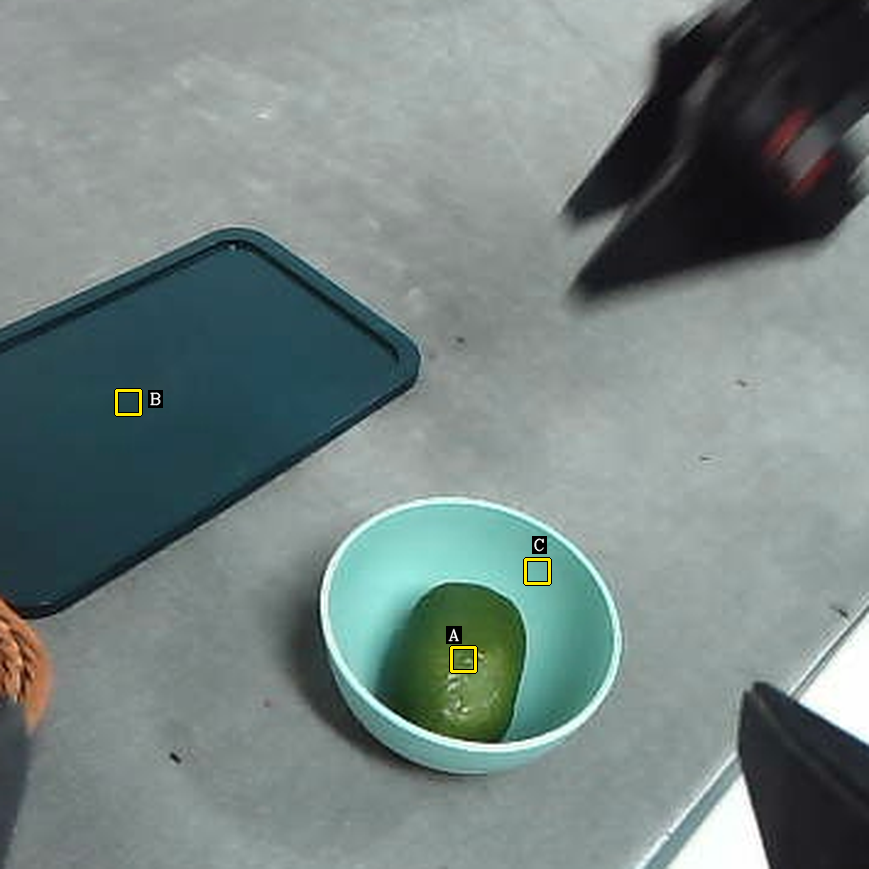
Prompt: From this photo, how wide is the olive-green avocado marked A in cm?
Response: 5.1 centimeters

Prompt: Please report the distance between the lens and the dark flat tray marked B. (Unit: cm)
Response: 55.6 centimeters

